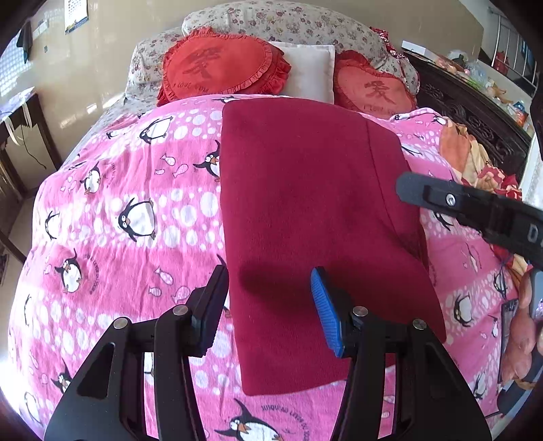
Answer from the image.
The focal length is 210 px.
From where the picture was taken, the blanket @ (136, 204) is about 202 mm away.
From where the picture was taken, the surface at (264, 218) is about 146 mm away.
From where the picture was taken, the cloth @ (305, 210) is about 148 mm away.
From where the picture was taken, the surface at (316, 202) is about 150 mm away.
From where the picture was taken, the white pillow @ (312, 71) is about 558 mm away.
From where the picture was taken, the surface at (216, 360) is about 147 mm away.
